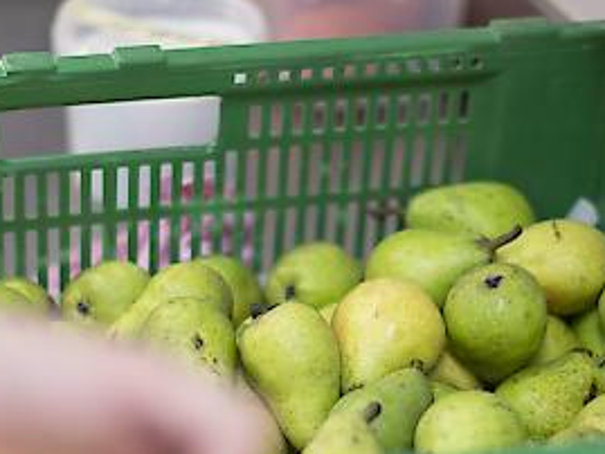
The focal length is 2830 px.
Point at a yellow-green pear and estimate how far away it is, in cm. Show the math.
Position in the image: (293, 367)
Edge pixels: (277, 306), (309, 443)
Apparent size = √((309 - 277)² + (443 - 306)²) = 141 px
Actual size ≈ 7.6 cm
Depth = focal length × actual size / apparent size = 2830 × 7.6 / 141 = 152.5 cm
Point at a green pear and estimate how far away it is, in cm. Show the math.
Position in the image: (432, 259)
Edge pixels: (367, 266), (518, 234)
Apparent size = √((518 - 367)² + (266 - 234)²) = 154 px
Actual size ≈ 8.8 cm
Depth = focal length × actual size / apparent size = 2830 × 8.8 / 154 = 161.7 cm
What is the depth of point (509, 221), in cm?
166.8
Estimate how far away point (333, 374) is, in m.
1.548
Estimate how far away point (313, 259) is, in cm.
165.2
